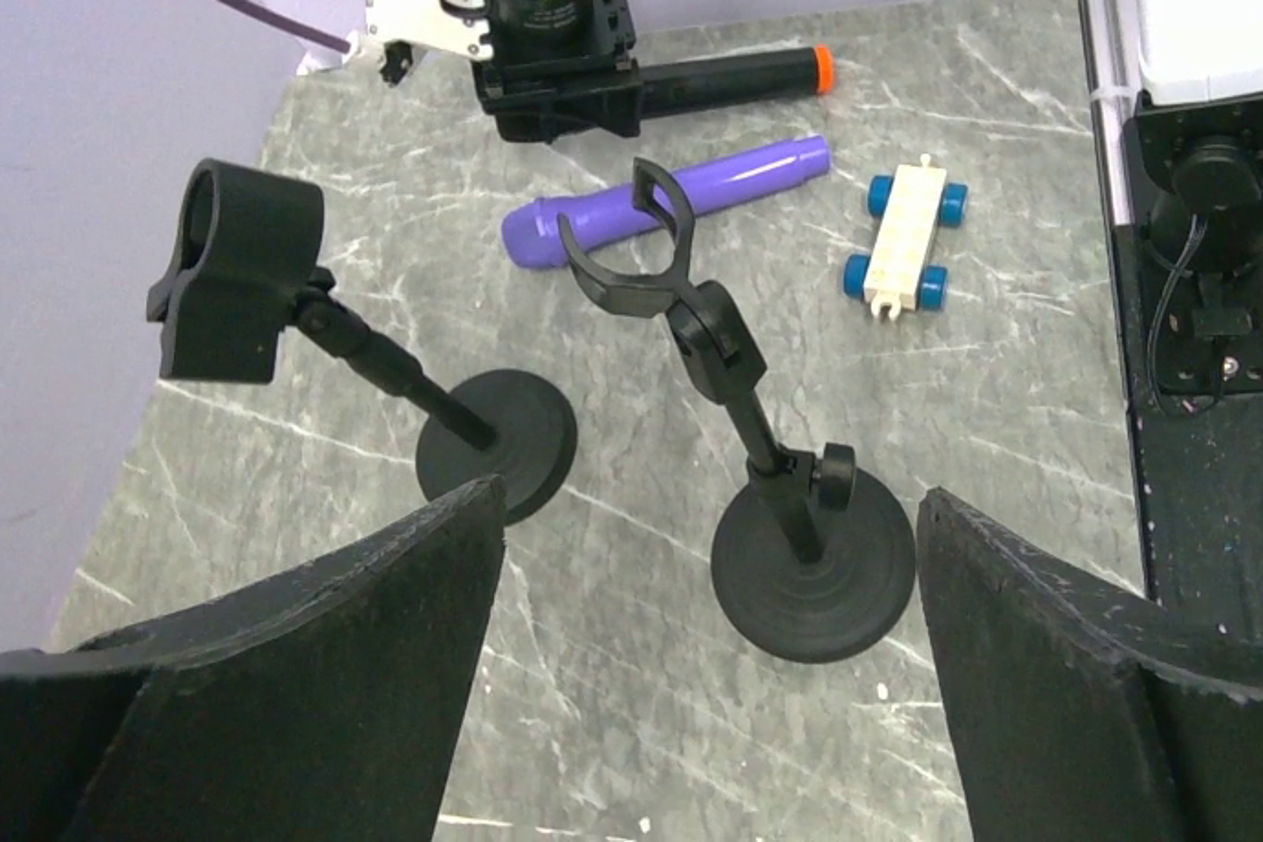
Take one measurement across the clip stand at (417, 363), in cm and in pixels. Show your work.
Real size ≈ 24.0 cm
Edge pixels: (174, 252), (575, 436)
Size in the image = sqrt((575 - 174)^2 + (436 - 252)^2) = 441 px
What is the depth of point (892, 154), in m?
0.56
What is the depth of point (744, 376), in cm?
24.3
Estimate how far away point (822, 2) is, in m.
0.66
